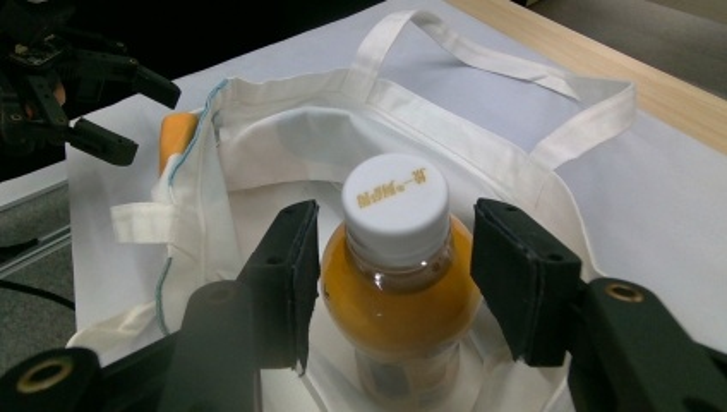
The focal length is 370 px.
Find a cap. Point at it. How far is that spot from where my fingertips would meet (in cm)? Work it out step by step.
Where the fingertips would meet: pixel (392, 227), depth ~ 11.2 cm
Cap: pixel (395, 186), depth ~ 8.2 cm
Forward = object depth - fingertip depth = 8.2 - 11.2 = -3.0 cm
Right of the fingertips ~ -0.2 cm
Down from the fingertips ~ -1.1 cm
Total distance = sqrt(forward**2 + right**2 + down**2) = sqrt((-3.0)**2 + (-0.2)**2 + (-1.1)**2) = 3.2 cm
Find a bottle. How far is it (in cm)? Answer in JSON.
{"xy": [402, 297], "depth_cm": 9.3}
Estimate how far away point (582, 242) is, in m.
0.164
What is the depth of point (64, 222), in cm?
124.7
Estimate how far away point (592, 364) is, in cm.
6.8
